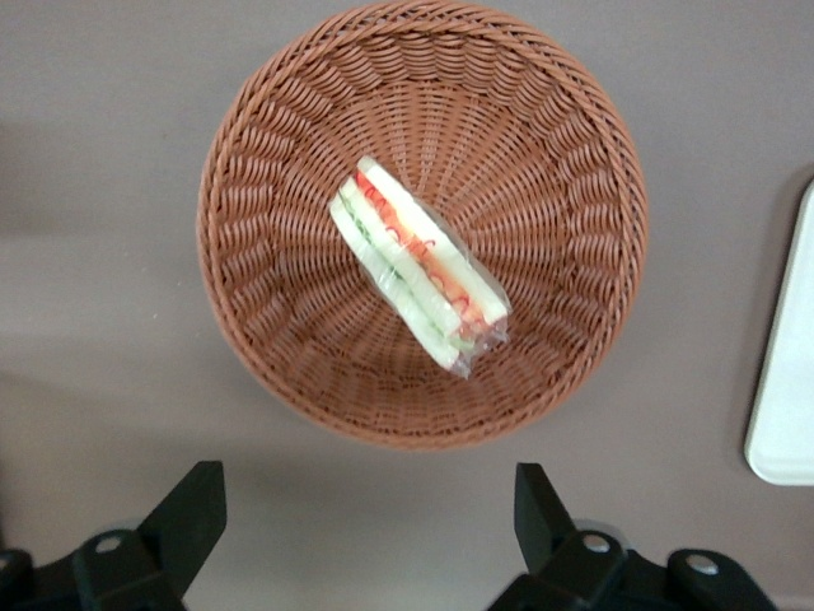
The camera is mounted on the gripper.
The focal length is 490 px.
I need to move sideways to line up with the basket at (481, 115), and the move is 6.2cm to the right.
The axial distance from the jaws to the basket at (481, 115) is 20.1cm.
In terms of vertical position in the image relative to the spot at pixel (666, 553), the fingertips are further up.
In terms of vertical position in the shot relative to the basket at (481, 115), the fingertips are further down.
